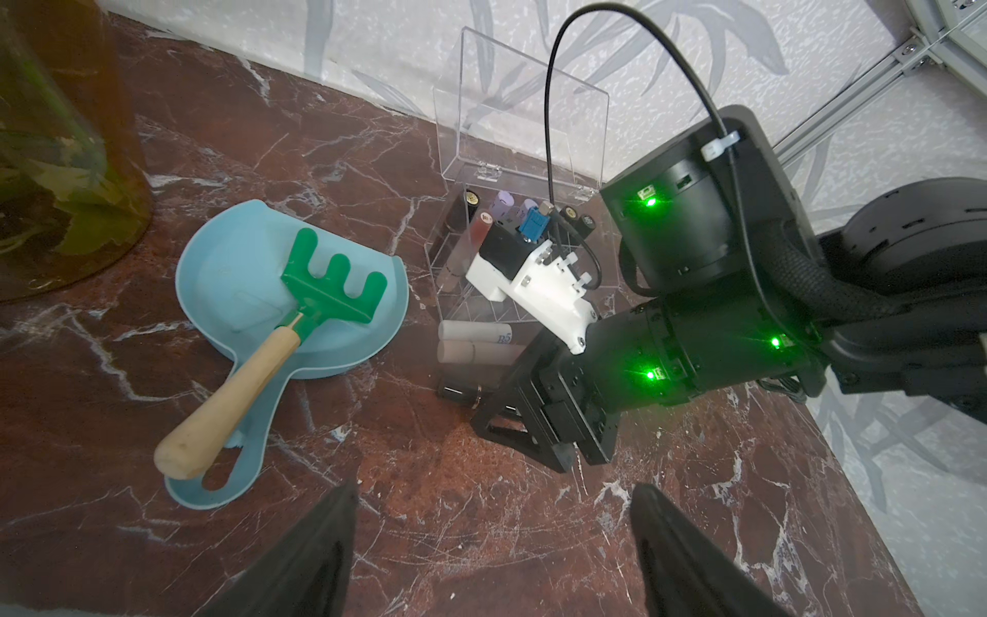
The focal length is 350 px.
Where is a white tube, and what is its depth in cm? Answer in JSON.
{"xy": [454, 330], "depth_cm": 30.1}
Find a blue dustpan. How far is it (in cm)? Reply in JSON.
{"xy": [234, 298], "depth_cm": 24.3}
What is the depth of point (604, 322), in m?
0.221
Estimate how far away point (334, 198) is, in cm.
32.7
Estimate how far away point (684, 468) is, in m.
0.382
